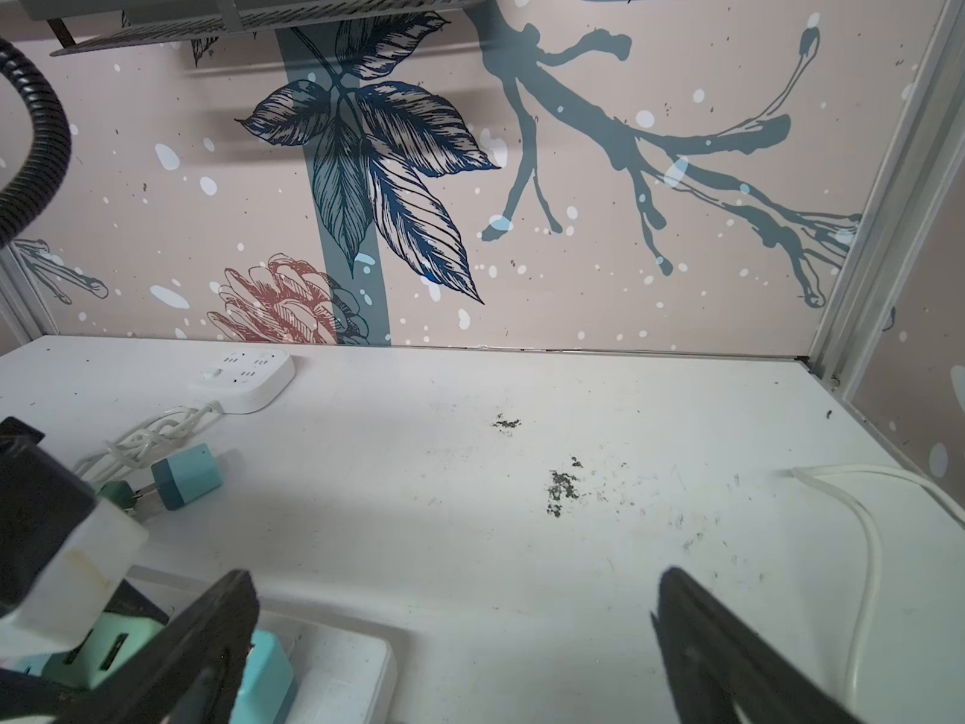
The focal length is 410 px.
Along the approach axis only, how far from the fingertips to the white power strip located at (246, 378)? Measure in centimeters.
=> Around 34 cm.
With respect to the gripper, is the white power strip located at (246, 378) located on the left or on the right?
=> Left.
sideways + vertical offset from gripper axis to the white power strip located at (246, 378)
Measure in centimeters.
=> Left by 23 cm, then down by 14 cm.
